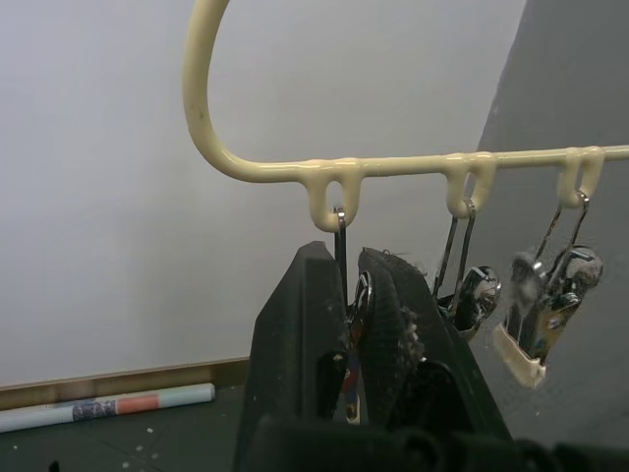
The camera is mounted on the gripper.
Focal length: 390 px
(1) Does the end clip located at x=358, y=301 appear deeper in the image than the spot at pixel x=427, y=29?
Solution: No
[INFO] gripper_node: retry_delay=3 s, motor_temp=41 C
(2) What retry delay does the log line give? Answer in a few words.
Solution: 3 s
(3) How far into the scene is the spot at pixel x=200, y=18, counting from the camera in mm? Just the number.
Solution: 101
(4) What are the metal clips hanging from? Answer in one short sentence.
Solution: They hang from loops on the underside of a cream-coloured bar.
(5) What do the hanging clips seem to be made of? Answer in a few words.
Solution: Shiny metal, probably steel
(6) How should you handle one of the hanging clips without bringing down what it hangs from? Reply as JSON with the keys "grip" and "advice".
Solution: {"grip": "light pinch", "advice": "Close your fingers gently on the clip and avoid pulling down hard on its loop."}
